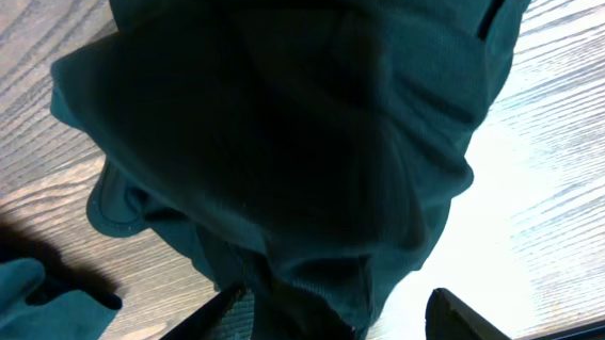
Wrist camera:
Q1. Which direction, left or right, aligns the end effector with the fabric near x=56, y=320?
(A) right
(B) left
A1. B

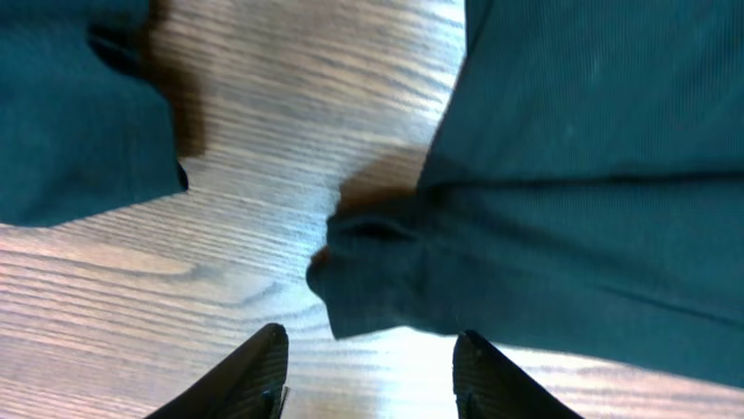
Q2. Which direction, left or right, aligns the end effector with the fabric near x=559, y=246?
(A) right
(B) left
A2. A

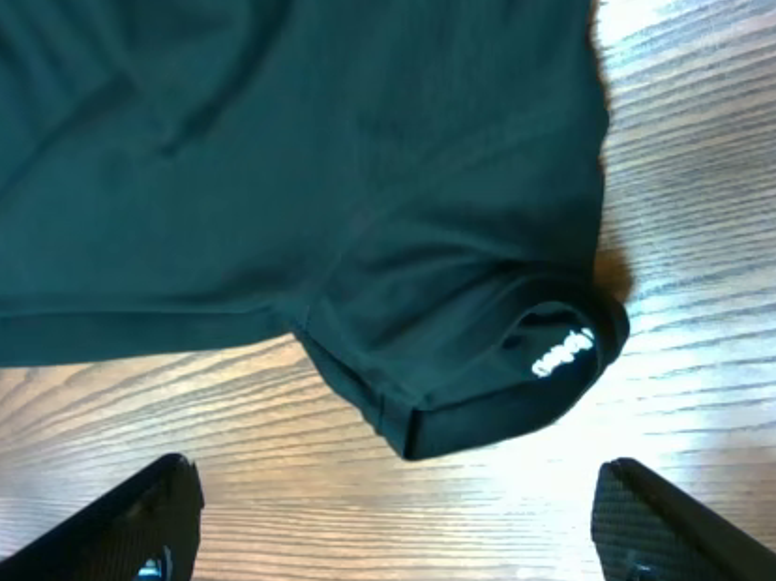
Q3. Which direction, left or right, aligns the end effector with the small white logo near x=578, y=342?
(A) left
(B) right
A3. B

